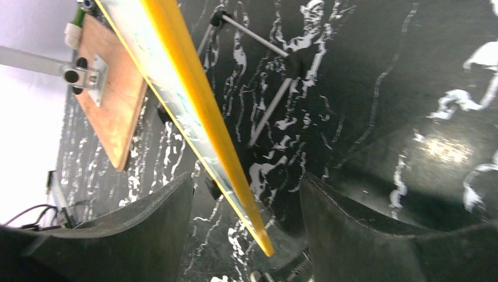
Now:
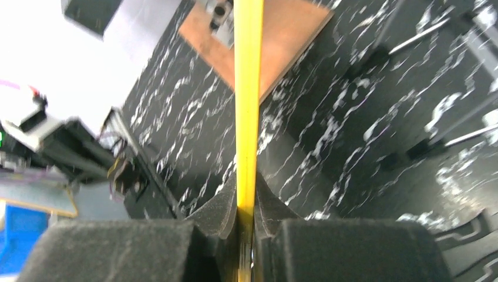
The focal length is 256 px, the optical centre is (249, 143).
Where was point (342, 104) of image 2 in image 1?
[169, 161]
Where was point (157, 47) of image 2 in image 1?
[66, 104]
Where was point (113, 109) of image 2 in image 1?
[51, 171]
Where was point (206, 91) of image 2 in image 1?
[96, 150]
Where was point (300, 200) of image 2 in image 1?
hidden
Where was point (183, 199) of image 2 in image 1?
hidden
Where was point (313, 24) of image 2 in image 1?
[140, 79]
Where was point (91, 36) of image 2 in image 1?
out of view
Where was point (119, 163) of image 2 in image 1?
out of view
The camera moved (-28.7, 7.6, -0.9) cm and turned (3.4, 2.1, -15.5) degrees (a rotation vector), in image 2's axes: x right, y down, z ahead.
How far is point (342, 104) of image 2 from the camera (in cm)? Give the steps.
Same point in image 1: (169, 161)
Lens distortion: small
Corrected for the turn = (169, 161) rotated by (-3.4, -2.1, 15.5) degrees = (154, 153)
Disparity in x = 154 - 342 = -188 px
Pixels from centre = 154 - 249 = -95 px
Depth = (focal length * move right - pixels from centre * move ahead) / disparity = (256 * (-28.7) - (-95) * (-0.9)) / (-188) = (-7347.2 - 85.5) / (-188) = -7432.7 / (-188) = 39.5 cm
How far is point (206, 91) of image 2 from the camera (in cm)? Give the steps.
Same point in image 1: (96, 150)
Lens distortion: small
Corrected for the turn = (96, 150) rotated by (-3.4, -2.1, 15.5) degrees = (85, 122)
Disparity in x = 85 - 206 = -121 px
Pixels from centre = 85 - 249 = -164 px
Depth = (focal length * move right - pixels from centre * move ahead) / disparity = (256 * (-28.7) - (-164) * (-0.9)) / (-121) = (-7347.2 - 147.6) / (-121) = -7494.8 / (-121) = 61.9 cm
